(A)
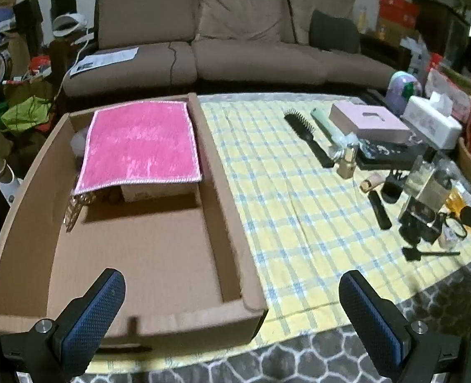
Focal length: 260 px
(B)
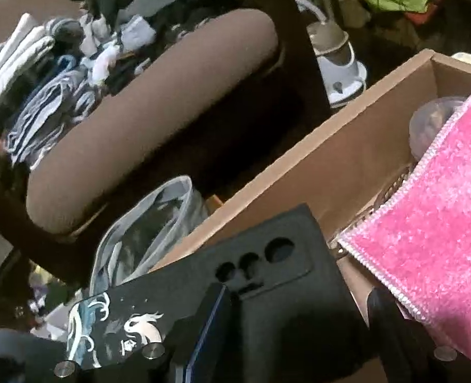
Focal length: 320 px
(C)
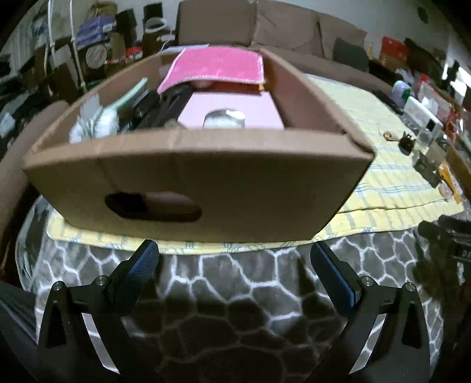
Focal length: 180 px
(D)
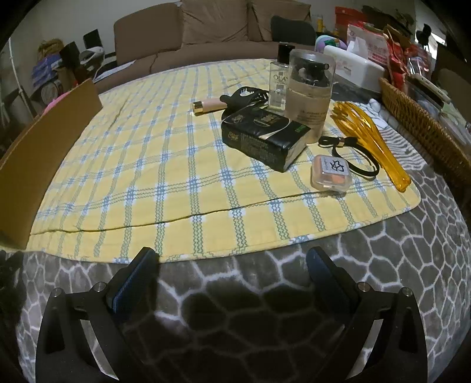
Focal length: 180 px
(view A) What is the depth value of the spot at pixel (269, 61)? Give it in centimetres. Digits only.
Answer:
105.1
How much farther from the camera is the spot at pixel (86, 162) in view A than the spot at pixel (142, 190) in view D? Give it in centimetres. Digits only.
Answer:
15.0
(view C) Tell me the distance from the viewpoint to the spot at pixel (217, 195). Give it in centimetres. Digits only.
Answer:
8.2
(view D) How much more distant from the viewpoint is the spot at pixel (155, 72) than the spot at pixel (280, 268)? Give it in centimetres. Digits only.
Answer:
67.4
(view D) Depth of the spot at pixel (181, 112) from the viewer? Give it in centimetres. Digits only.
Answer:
23.7
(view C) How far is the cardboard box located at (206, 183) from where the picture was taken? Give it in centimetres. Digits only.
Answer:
7.5
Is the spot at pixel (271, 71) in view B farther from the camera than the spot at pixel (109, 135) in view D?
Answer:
Yes
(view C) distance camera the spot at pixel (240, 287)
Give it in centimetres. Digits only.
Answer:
11.1
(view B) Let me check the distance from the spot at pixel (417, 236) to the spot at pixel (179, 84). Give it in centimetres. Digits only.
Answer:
60.3
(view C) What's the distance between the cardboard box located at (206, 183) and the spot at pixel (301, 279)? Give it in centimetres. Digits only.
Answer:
10.0
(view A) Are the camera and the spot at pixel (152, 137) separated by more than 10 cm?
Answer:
Yes
